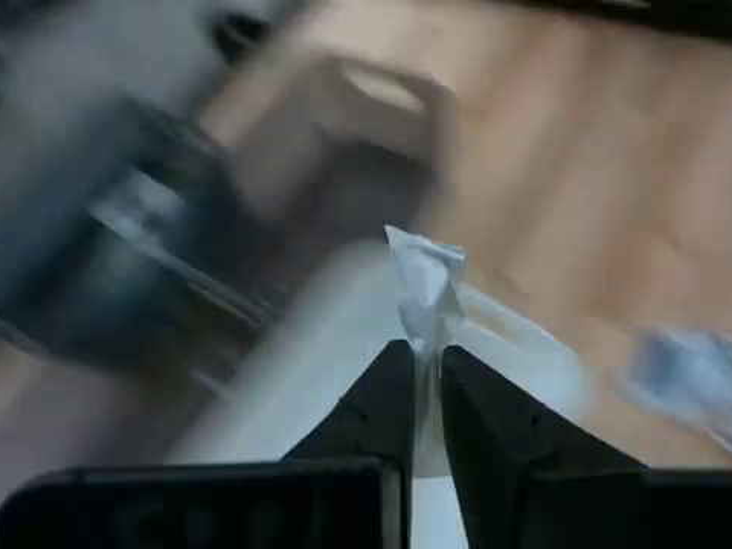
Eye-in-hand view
Q: Please tell me the depth of the point at (441, 49) as seen from the camera.
A: 47 centimetres
Q: In this image, is the point at (510, 328) over 20 centimetres away from the camera?
A: yes
Q: What's the depth of the point at (610, 153) in this frame?
A: 37 centimetres
Q: What's the distance from my viewpoint to the point at (61, 191)?
A: 43 centimetres
Q: Find the depth of the point at (478, 293).
A: 34 centimetres
Q: Find which of the point at (712, 334) and the point at (9, 253) lies farther from the camera.
A: the point at (9, 253)
Q: Could you work out the distance between the point at (478, 293) and the point at (712, 334)?
A: 15 centimetres
